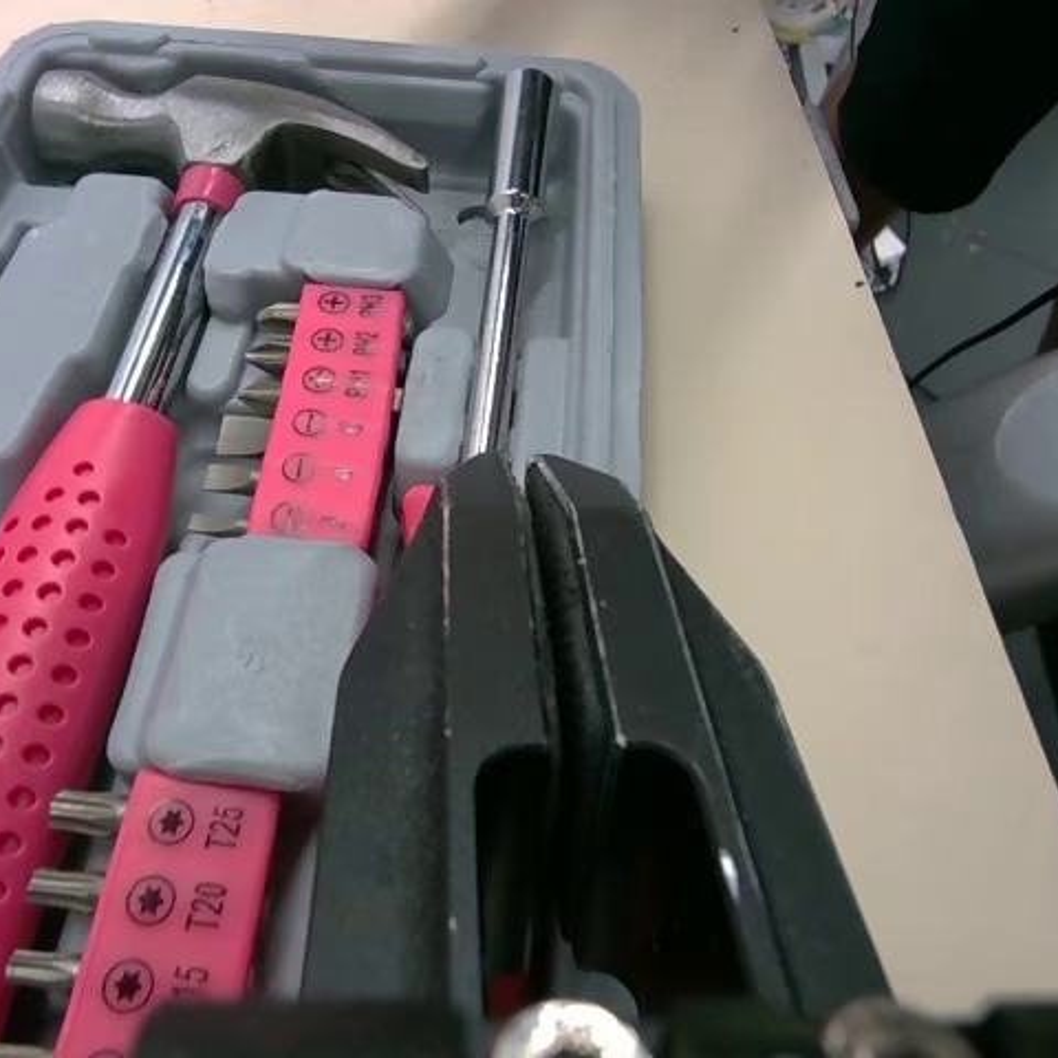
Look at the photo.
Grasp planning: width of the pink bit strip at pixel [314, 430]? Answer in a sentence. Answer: The span of the pink bit strip at pixel [314, 430] from edge to edge is 1.6 centimetres.
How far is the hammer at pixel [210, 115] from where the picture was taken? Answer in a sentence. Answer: The camera sees the hammer at pixel [210, 115] at a depth of 15.6 centimetres.
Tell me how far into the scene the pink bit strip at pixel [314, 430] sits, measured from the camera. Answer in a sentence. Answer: Seen from the camera, the pink bit strip at pixel [314, 430] lies at a depth of 11.5 centimetres.
